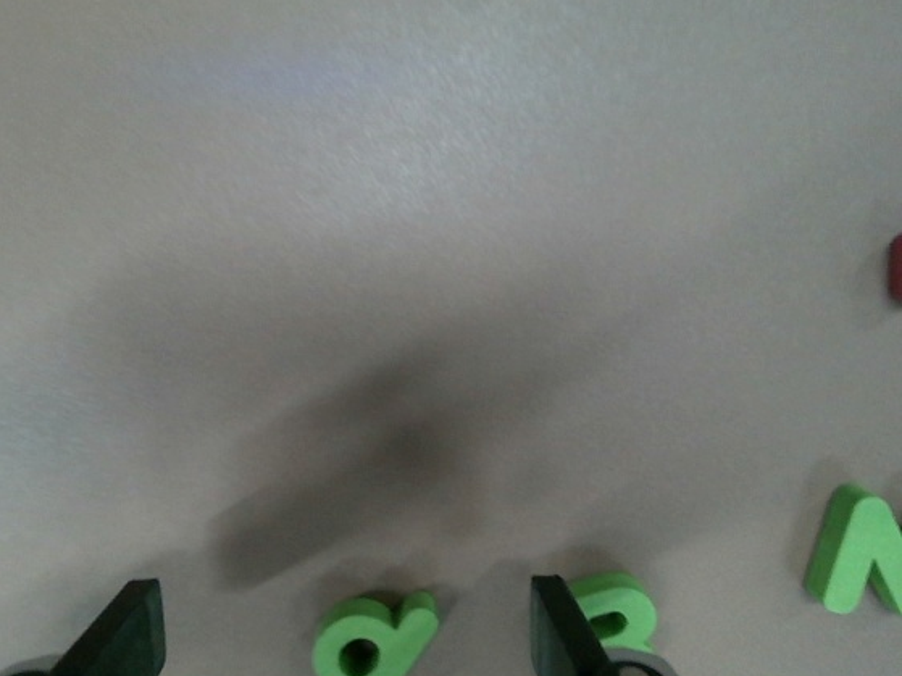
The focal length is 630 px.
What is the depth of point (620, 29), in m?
0.137
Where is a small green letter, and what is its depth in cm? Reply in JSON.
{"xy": [370, 647], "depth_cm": 16.5}
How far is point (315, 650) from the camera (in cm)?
15.8
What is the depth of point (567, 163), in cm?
14.2
